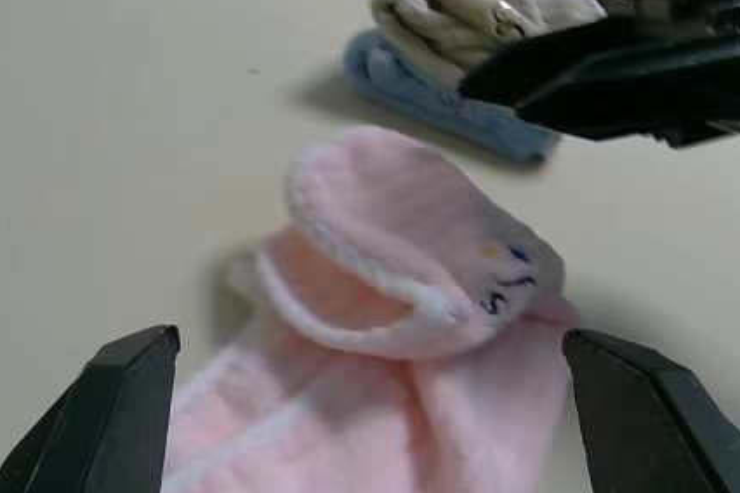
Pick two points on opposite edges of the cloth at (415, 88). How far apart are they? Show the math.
Physical size ≈ 15.4 cm
Edge pixels: (346, 49), (539, 159)
Apparent size = √((539 − 346)² + (159 − 49)²) = 222 px
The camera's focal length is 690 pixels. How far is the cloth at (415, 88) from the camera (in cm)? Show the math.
Distance = focal length × physical size ÷ apparent size = 690 × 15.4 ÷ 222 = 47.9 cm
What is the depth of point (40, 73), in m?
0.427
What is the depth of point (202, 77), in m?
0.470
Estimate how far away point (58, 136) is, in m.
0.374
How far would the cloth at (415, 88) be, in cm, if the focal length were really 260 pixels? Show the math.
Distance = focal length × physical size ÷ apparent size = 260 × 15.4 ÷ 222 = 18.0 cm
